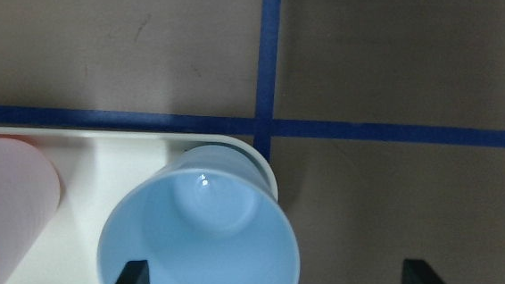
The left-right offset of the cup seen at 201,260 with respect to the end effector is 3.7 cm left.
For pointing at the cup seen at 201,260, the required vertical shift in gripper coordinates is down.
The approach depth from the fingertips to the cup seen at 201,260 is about 5.6 cm.
